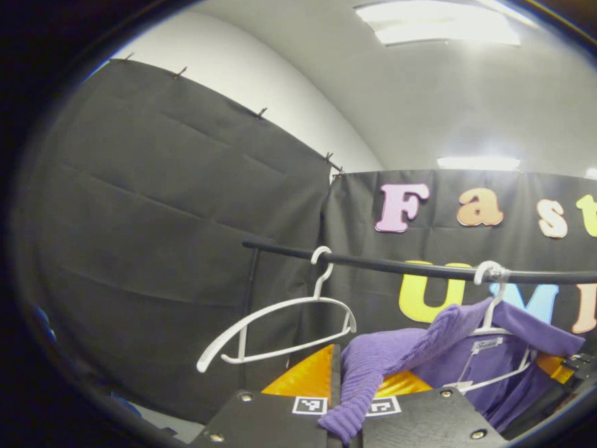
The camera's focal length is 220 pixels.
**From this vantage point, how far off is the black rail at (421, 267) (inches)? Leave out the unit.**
10

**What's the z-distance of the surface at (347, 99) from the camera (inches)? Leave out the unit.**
86

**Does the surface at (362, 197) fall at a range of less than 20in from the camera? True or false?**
False

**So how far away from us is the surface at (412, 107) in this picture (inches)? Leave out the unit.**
78

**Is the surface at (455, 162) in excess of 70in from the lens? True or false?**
True

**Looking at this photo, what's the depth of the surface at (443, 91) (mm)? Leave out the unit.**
1511

